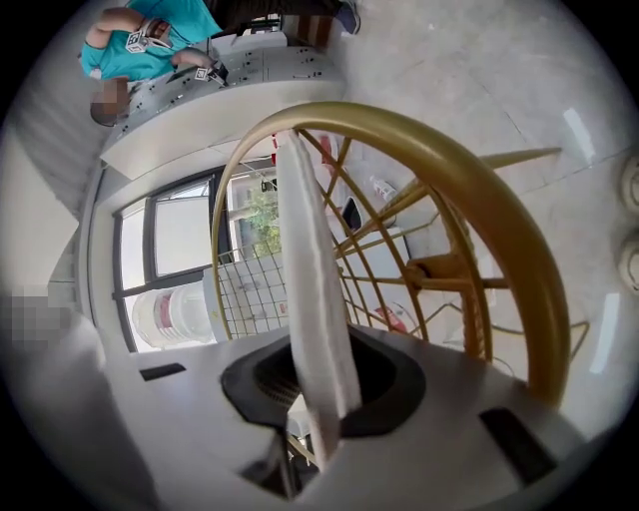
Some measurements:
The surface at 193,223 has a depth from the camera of 117.1 centimetres.
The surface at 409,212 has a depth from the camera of 56.2 centimetres.
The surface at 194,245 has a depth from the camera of 113.6 centimetres.
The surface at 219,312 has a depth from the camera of 43.6 centimetres.
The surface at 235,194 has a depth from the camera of 125.8 centimetres.
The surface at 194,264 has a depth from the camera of 109.9 centimetres.
